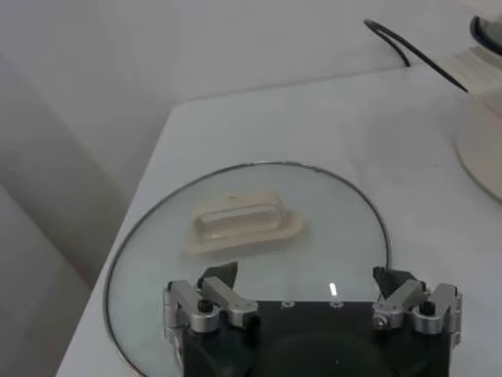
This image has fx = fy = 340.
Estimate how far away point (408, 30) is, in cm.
58.0
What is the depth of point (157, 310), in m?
0.288
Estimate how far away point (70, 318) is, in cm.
62.5
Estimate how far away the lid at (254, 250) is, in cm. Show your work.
True size ≈ 26.9 cm
Endpoints: (103, 308), (373, 206)
Apparent size = √((373 − 103)² + (308 − 206)²) = 289 px
Depth = focal length × true size ÷ apparent size = 340 × 26.9 ÷ 289 = 31.6 cm
